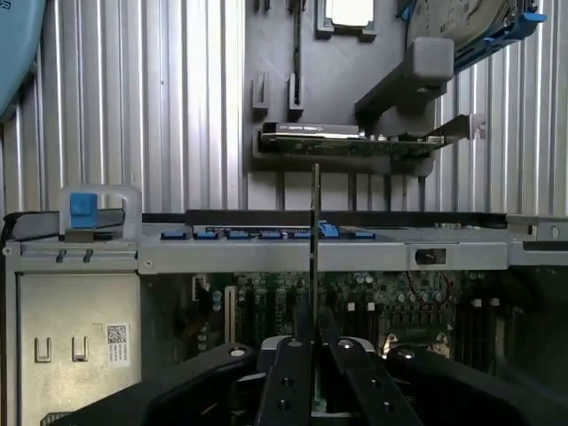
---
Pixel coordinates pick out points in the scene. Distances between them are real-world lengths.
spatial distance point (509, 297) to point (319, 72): 12 in
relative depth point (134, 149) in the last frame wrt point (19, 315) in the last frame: 6 in
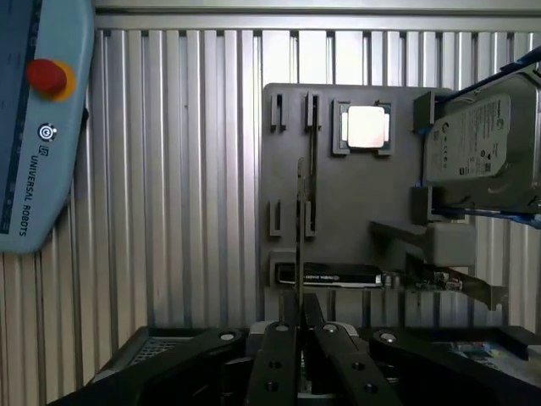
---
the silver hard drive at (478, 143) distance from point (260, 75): 9 in
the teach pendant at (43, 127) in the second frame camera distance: 12 in
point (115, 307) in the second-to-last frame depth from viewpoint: 8 in
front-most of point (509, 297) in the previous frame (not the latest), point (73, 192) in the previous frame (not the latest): point (73, 192) in the previous frame (not the latest)
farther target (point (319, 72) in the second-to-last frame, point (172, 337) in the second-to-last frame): point (319, 72) in the second-to-last frame
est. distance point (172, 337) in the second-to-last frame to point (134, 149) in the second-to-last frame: 8 in
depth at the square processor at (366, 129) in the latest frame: 14 in
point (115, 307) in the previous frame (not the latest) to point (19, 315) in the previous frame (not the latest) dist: 2 in
